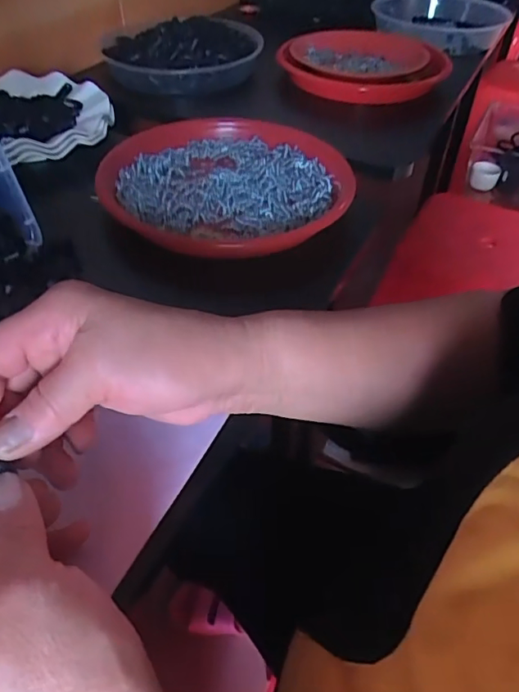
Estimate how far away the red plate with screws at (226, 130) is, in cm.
50.4
